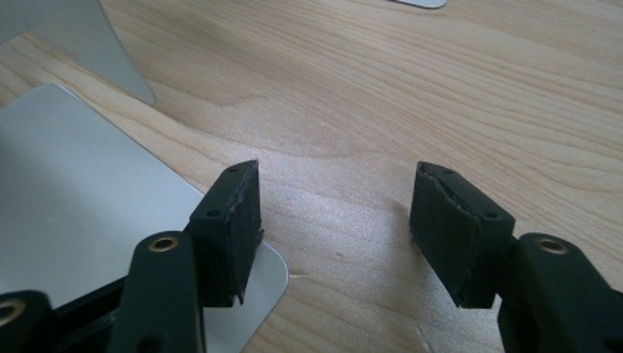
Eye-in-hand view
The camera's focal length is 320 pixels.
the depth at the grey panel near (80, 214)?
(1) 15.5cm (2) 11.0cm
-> 2
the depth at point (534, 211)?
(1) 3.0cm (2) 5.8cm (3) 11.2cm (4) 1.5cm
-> 3
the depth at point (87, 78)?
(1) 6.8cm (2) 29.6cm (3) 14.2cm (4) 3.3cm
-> 3
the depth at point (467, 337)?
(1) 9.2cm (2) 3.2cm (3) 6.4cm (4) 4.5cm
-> 1
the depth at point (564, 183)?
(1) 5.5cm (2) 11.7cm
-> 2
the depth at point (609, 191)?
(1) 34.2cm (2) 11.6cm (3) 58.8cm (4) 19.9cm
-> 2
